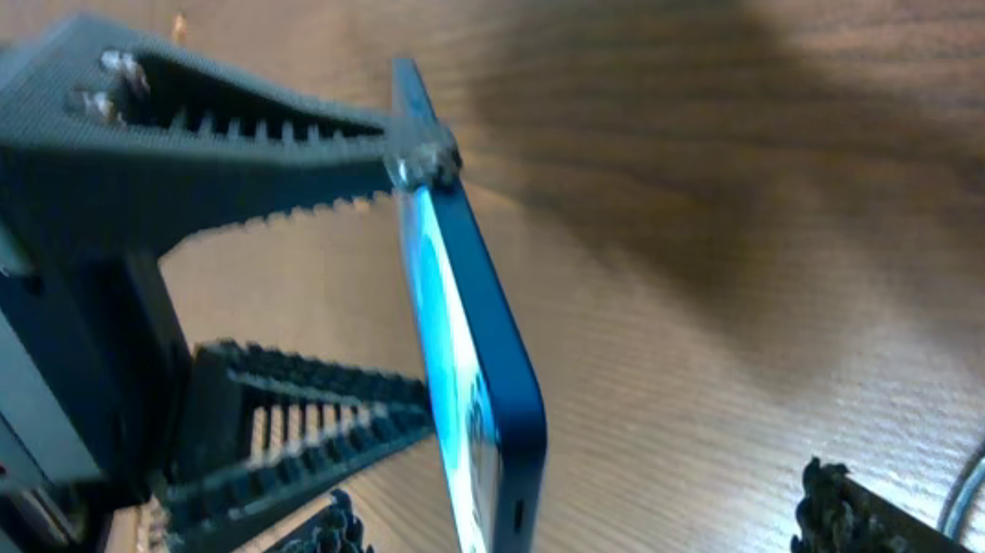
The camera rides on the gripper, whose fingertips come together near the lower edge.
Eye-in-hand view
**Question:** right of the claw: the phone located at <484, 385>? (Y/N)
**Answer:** N.

